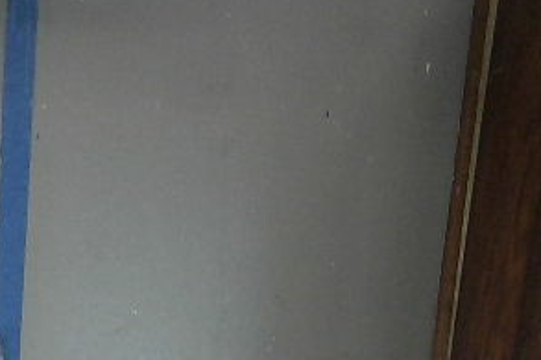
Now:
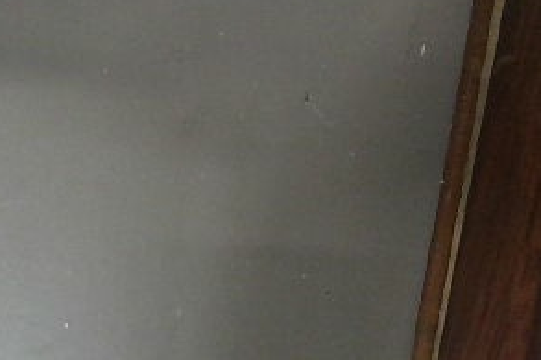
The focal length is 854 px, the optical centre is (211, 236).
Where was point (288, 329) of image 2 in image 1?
[323, 310]
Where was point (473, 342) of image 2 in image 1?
[480, 315]
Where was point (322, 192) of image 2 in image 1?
[345, 194]
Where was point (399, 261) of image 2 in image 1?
[418, 249]
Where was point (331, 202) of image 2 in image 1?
[354, 201]
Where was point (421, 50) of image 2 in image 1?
[426, 68]
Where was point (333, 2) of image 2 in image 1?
[345, 34]
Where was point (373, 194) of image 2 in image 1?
[391, 193]
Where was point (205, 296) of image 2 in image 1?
[250, 284]
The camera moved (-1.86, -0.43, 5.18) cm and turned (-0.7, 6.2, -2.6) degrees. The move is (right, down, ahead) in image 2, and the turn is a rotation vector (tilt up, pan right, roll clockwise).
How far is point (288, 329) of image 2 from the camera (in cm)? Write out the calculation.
Same point in image 1: (323, 310)
Lens distortion: small
With the camera's turn undone = (323, 310) rotated by (0.7, -6.2, 2.6) degrees = (227, 302)
Parallax in x = 227 - 288 = -61 px
Pixels from centre = 227 - 211 = 16 px
Depth = (focal length * move right - pixels from centre * move ahead) / parallax = (854 * (-1.86) - 16 * 5.18) / (-61) = (-1588.44 - 82.88) / (-61) = -1671.32 / (-61) = 27.4 cm
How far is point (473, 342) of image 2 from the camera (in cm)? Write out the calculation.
Same point in image 1: (480, 315)
Lens distortion: small
With the camera's turn undone = (480, 315) rotated by (0.7, -6.2, 2.6) degrees = (378, 312)
Parallax in x = 378 - 473 = -95 px
Pixels from centre = 378 - 211 = 167 px
Depth = (focal length * move right - pixels from centre * move ahead) / parallax = (854 * (-1.86) - 167 * 5.18) / (-95) = (-1588.44 - 865.06) / (-95) = -2453.5 / (-95) = 25.8 cm
